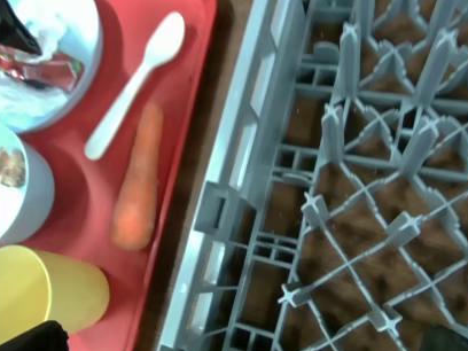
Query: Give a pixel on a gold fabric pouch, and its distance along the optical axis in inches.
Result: I don't see a gold fabric pouch.
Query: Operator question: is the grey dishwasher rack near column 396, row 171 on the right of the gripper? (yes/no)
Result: Yes
